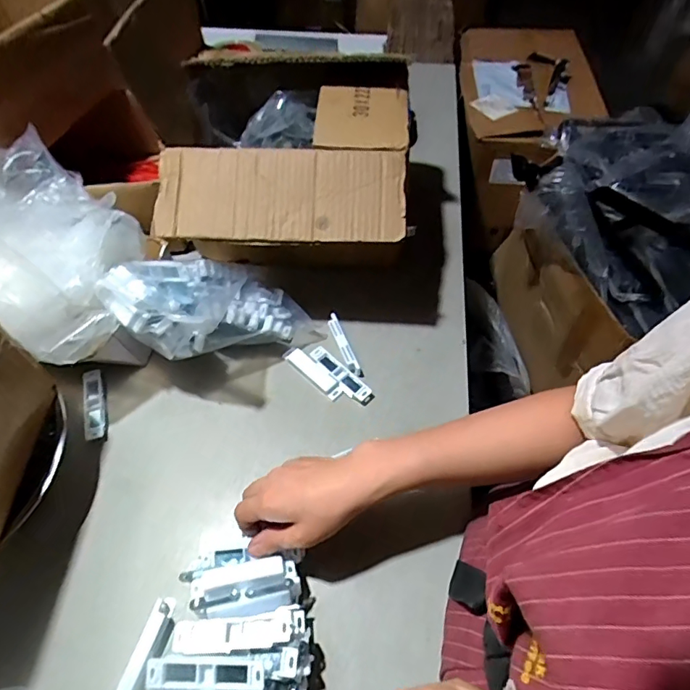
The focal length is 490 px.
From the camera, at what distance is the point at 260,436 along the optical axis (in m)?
0.580

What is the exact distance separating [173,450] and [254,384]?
12.1cm

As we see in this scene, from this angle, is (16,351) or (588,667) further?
(16,351)

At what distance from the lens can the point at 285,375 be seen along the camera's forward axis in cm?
61.6

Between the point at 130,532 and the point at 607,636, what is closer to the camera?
the point at 607,636

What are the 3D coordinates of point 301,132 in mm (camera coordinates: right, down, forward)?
(-57, -282, 651)

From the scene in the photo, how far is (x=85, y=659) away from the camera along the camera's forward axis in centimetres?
46.4

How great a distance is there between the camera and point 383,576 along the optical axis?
0.494 m

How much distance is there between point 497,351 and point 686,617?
0.825 m

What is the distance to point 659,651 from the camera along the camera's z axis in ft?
0.631

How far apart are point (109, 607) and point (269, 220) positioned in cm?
43.5

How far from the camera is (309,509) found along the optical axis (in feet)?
1.398

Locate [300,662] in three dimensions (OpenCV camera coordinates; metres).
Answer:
(-0.038, 0.271, 0.420)

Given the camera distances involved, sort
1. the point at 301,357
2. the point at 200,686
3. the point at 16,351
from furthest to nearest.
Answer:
the point at 301,357 → the point at 16,351 → the point at 200,686

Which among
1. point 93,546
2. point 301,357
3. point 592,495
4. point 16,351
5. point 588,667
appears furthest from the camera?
point 301,357

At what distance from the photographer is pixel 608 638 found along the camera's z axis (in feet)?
0.674

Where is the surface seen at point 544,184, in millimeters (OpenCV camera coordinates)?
(308, -248, 758)

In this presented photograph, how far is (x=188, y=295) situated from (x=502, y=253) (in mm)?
832

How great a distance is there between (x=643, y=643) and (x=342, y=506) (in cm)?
25.7

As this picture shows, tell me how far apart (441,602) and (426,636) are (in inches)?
1.36

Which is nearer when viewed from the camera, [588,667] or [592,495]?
[588,667]

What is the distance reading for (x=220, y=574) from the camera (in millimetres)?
451

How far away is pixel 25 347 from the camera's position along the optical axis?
479 mm
